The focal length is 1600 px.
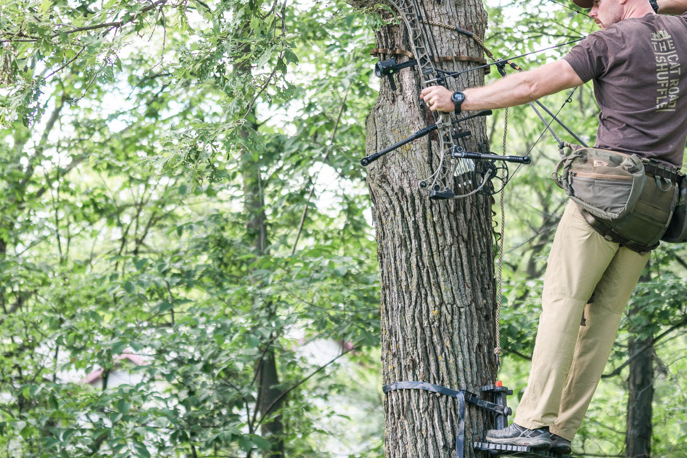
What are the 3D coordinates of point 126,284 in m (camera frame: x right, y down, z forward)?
(-1.64, 0.42, 12.16)

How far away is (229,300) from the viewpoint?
13909 mm

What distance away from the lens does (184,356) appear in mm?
12911

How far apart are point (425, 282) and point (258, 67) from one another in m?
1.59

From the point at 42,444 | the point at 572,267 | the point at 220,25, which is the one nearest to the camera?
the point at 572,267

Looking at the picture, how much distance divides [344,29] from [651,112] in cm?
1071

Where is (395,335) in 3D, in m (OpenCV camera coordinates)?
(0.21, 0.44, 6.62)

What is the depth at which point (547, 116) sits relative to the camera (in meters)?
21.5

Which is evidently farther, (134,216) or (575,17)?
(134,216)

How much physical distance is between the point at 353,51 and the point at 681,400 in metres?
7.26

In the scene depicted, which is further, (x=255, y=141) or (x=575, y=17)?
(x=575, y=17)

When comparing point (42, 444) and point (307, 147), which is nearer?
point (42, 444)

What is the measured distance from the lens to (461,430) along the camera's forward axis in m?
6.23

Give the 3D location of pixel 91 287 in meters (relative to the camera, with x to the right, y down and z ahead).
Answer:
(-2.33, 0.54, 14.87)

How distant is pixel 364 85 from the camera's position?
1576 centimetres

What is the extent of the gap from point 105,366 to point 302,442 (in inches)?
230

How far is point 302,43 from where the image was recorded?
697 inches

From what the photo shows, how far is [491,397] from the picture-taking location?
6.44 metres

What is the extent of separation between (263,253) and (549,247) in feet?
26.3

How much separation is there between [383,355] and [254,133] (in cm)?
161

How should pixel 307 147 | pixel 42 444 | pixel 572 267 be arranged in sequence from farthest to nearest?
pixel 307 147 > pixel 42 444 > pixel 572 267

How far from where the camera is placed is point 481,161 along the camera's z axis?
6.80 m

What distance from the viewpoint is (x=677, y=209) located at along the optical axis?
6512 mm
